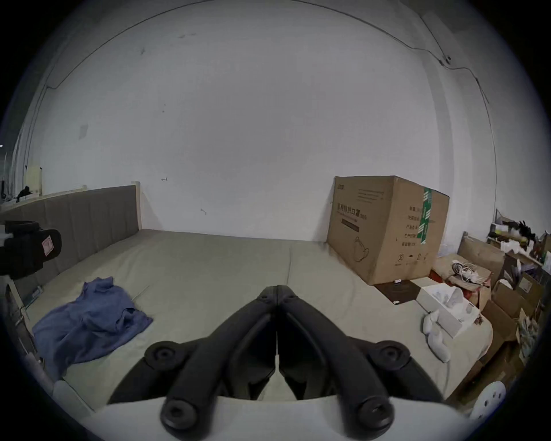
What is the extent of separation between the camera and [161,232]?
1.015 metres

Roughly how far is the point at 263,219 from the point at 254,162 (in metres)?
0.397

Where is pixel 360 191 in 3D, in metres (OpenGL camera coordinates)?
(0.459, 0.159, -0.801)

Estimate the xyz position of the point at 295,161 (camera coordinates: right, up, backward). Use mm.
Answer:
(137, 407, -1066)

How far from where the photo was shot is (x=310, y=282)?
2.114 feet

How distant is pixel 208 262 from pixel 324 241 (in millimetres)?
855

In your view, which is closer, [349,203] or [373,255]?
[373,255]

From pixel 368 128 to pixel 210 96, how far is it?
1221mm

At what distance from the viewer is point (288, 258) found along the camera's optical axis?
86.3 cm

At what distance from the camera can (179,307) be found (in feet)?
1.343

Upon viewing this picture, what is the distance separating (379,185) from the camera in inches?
24.77

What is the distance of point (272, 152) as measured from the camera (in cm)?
103.7

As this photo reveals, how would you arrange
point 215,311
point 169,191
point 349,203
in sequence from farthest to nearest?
point 169,191
point 349,203
point 215,311

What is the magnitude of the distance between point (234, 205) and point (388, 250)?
3.133 ft

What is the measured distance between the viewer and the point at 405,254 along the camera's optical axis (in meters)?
0.609

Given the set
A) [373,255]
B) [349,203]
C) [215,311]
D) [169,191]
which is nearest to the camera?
[215,311]

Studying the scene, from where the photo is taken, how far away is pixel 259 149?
3.365ft

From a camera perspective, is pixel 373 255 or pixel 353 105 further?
pixel 353 105

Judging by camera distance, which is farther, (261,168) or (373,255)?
(261,168)

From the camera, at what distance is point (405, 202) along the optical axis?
1.815 feet

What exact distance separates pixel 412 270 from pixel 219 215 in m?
1.256

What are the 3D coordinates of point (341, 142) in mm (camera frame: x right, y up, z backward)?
(483, 571, -1040)

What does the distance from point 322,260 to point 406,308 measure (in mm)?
506
